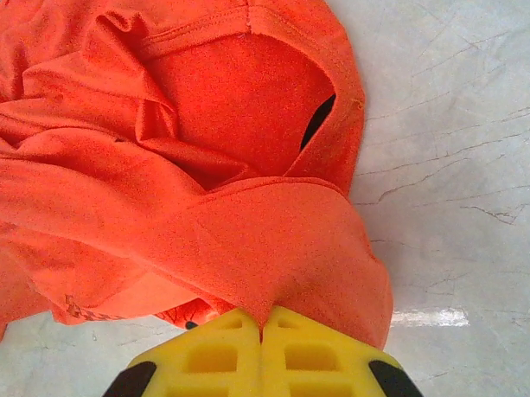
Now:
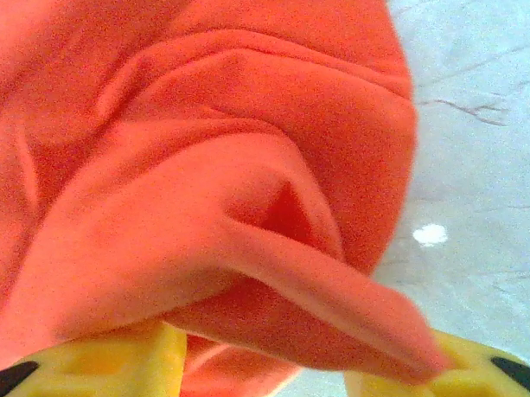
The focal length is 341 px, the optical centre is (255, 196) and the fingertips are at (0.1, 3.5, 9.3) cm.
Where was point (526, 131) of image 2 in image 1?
[528, 230]
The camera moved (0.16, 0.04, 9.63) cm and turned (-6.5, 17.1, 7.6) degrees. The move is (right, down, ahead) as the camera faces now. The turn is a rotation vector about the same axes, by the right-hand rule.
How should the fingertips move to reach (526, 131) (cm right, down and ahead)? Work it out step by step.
Same point in image 1: (528, 230)
Lens distortion: small
Corrected for the turn = (528, 230) rotated by (6.5, -17.1, -7.6) degrees = (389, 164)
Parallax in x = 389 - 526 = -137 px
Pixels from centre = 389 - 255 = 134 px
Depth = (focal length * move right - pixels from centre * move ahead) / parallax = (341 * 0.16 - 134 * 9.63) / (-137) = (54.56 - 1290.42) / (-137) = -1235.86 / (-137) = 9.0 cm
Right of the camera = (x - centre x) * depth / focal length = (526 - 255) * 9.0 / 341 = 7.2 cm
Down from the camera = (y - centre y) * depth / focal length = (131 - 196) * 9.0 / 341 = -1.7 cm
From the fingertips = (right, down, depth) - fingertips = (7.2, -1.7, 9.0) - (0.1, 3.5, 9.3) = (7.1, -5.2, -0.3) cm
Between the fingers? no
